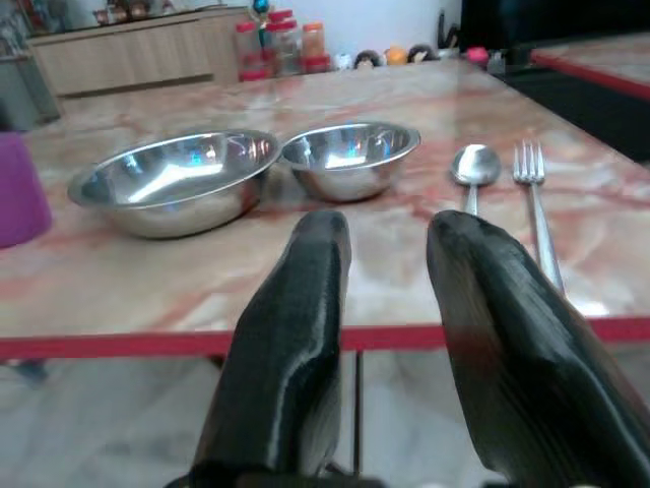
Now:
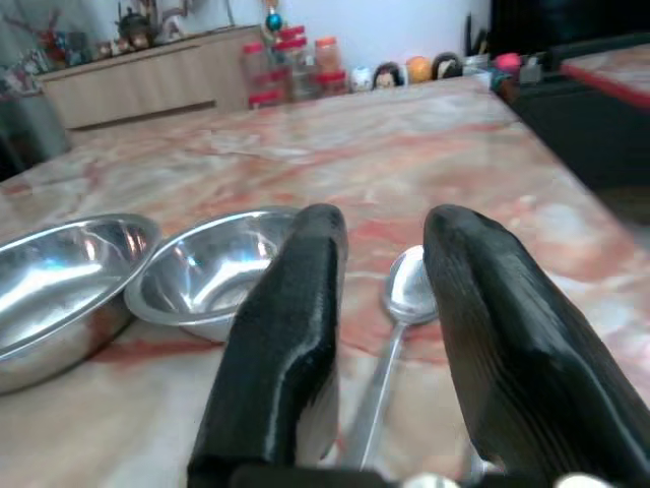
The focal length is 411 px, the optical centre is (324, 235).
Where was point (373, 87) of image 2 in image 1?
[353, 73]
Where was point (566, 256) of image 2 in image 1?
[565, 155]
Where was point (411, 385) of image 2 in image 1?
[488, 210]
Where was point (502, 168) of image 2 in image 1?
[506, 113]
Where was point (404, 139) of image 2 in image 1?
[418, 99]
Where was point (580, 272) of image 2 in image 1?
[577, 161]
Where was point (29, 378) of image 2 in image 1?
[217, 218]
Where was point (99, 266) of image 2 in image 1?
[216, 167]
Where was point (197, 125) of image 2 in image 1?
[211, 90]
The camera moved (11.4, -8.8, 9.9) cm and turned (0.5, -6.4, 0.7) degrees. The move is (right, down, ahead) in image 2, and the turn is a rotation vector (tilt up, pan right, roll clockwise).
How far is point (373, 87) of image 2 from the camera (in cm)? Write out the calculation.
In image 1: (353, 73)
Lens distortion: small
Without the rotation = (353, 73) rotated by (-0.5, 6.4, -0.7) degrees = (398, 74)
Shift in x = 398 − 373 = 25 px
Pixels from centre = 398 − 324 = 74 px
Depth = (focal length × move right − pixels from centre × move ahead) / shift = (411 × 11.4 − 74 × 9.9) / 25 = (4685.4 − 732.6) / 25 = 3952.8 / 25 = 158.1 cm
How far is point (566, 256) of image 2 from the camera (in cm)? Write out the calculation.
In image 1: (565, 155)
Lens distortion: small
Without the rotation = (565, 155) rotated by (-0.5, 6.4, -0.7) degrees = (630, 149)
Shift in y = 149 − 256 = -107 px
Pixels from centre = 149 − 235 = -86 px
Depth = (focal length × move down − pixels from centre × move ahead) / shift = (411 × (-8.8) − (-86) × 9.9) / (-107) = (-3616.8 − (-851.4)) / (-107) = -2765.4 / (-107) = 25.8 cm
